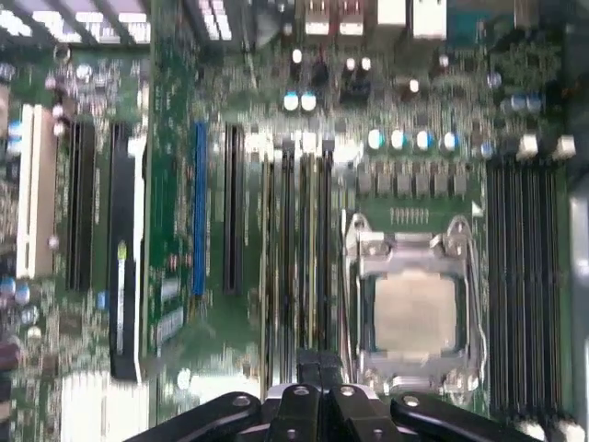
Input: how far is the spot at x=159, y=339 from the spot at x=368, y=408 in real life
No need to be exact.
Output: Roughly 8 cm in a straight line.
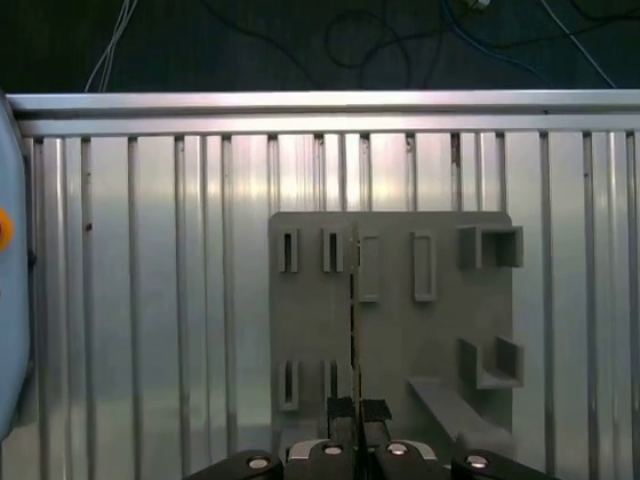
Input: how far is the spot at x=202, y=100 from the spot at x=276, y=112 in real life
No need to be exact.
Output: Roughly 6 cm in a straight line.
